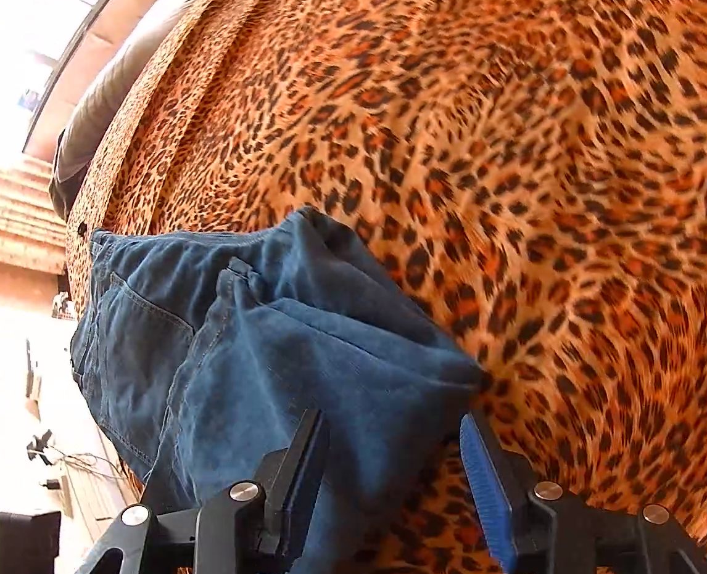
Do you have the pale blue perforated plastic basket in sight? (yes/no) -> no
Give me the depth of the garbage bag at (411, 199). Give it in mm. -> not in frame
